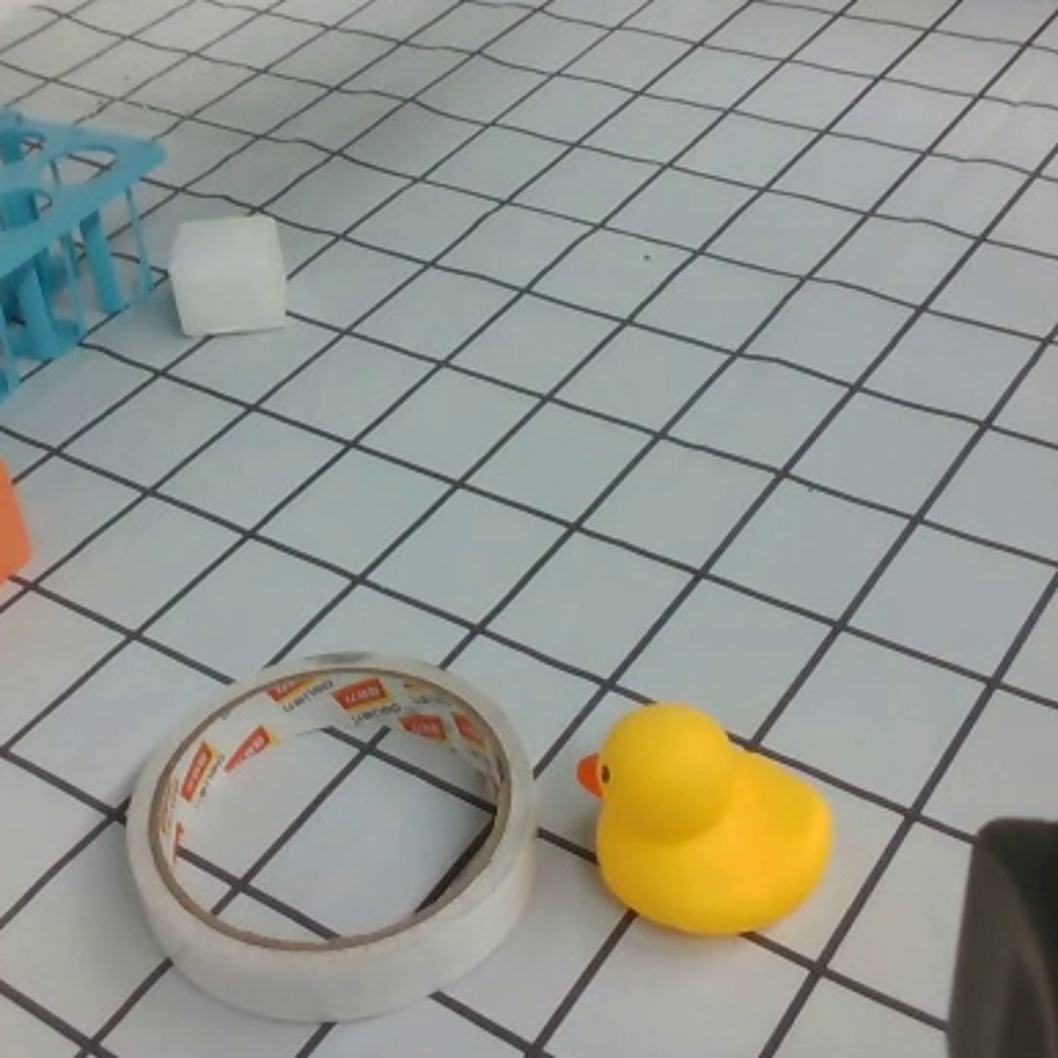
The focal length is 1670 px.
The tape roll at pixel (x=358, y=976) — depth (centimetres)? Approximately 34.7 centimetres.
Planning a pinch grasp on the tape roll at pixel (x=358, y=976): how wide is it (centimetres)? It measures about 9.1 centimetres.
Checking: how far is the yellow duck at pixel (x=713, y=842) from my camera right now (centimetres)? Around 35.8 centimetres.
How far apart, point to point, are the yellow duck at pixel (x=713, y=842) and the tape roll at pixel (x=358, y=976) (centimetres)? approx 8.0 centimetres
